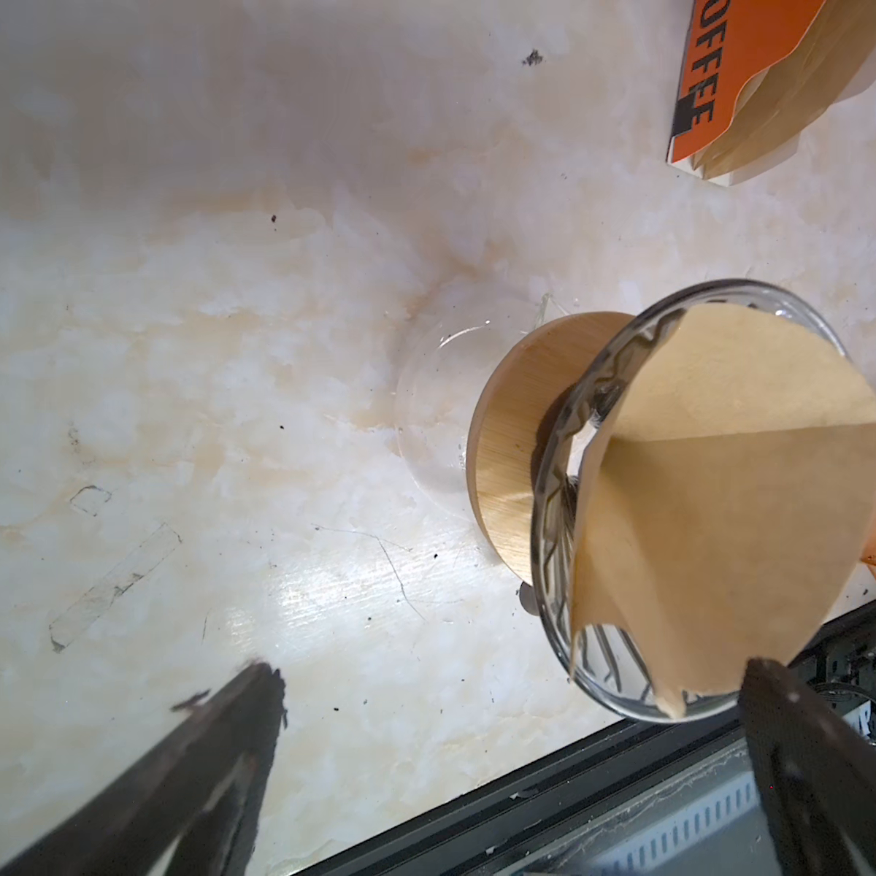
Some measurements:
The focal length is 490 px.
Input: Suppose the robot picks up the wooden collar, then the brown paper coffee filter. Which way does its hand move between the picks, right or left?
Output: right
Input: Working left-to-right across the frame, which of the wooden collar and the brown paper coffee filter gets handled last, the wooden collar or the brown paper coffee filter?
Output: the brown paper coffee filter
